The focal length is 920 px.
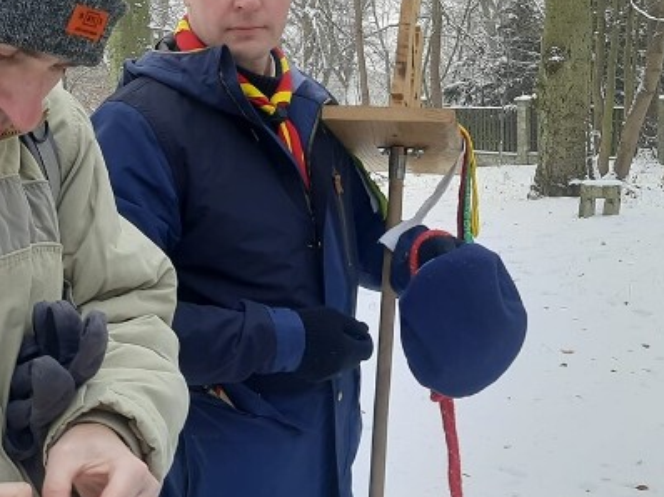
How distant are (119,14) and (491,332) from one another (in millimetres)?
1094

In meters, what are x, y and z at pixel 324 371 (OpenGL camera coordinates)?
(-0.02, -0.25, -1.93)

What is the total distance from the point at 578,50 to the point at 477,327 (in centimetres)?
844

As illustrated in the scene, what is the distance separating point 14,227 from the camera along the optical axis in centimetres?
121

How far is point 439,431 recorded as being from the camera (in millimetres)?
5166

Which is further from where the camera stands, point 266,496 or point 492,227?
point 492,227

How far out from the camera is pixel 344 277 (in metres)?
2.11

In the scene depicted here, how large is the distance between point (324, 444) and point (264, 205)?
0.54m

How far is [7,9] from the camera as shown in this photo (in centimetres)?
107

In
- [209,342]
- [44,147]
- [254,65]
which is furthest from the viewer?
[254,65]

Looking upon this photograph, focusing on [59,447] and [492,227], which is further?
[492,227]

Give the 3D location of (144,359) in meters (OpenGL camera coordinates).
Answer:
(-0.27, -0.16, -1.34)

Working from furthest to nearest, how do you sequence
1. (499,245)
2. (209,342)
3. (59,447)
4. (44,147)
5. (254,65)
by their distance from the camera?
(499,245) > (254,65) > (209,342) > (44,147) > (59,447)

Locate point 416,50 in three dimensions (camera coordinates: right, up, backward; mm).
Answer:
(195, 465, -2177)

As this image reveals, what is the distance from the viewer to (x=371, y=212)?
235 cm

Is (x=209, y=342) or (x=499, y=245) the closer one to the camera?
(x=209, y=342)

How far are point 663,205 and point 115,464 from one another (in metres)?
10.3

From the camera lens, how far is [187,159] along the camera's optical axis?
1.92m

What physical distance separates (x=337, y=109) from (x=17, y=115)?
1.04 m

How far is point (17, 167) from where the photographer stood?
4.16ft

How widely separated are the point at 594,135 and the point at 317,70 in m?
11.2

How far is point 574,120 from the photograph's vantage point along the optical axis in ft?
32.8

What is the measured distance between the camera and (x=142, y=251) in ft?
4.83
